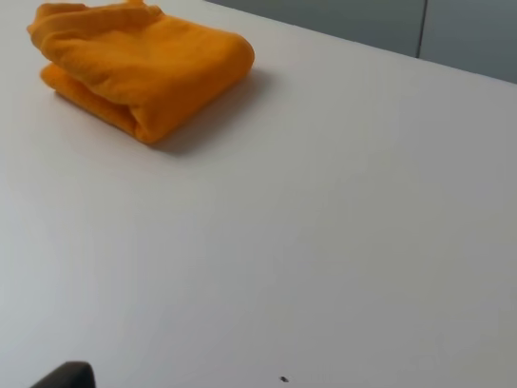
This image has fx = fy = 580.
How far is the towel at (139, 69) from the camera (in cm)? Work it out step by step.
Physical size ≈ 18.9 cm
Edges: (28, 30), (216, 97)
Apparent size = √((216 − 28)² + (97 − 30)²) = 200 px
Depth = focal length × physical size / apparent size = 580 × 18.9 / 200 = 54.8 cm
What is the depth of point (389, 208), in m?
0.495
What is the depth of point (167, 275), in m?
0.445
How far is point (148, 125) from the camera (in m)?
0.537
